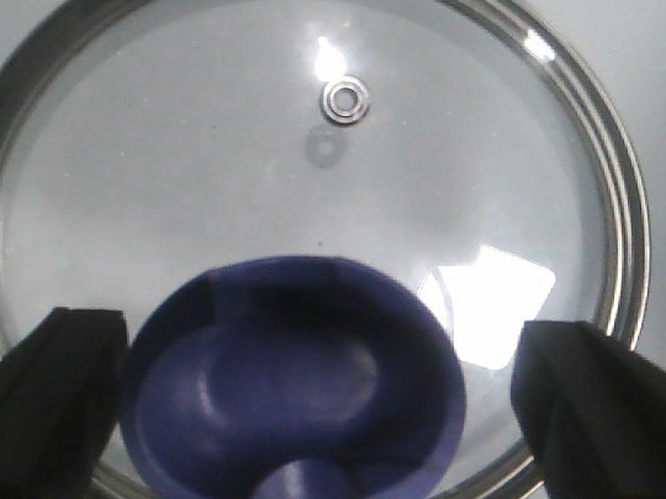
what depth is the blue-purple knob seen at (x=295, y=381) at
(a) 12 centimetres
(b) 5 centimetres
(a) 12 centimetres
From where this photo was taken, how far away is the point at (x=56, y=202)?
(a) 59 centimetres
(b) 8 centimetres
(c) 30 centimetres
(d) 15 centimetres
(d) 15 centimetres
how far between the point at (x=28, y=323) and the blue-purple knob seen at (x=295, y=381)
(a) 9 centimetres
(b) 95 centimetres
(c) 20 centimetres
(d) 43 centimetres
(a) 9 centimetres
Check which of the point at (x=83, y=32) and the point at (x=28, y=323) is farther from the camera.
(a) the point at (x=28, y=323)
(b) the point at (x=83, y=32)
(a) the point at (x=28, y=323)
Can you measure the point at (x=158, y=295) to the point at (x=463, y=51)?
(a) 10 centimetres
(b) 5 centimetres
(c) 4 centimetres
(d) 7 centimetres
(a) 10 centimetres
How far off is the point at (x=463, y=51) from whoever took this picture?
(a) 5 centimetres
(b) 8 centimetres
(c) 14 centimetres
(c) 14 centimetres
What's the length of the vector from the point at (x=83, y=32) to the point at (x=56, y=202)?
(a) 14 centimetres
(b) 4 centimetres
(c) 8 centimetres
(b) 4 centimetres
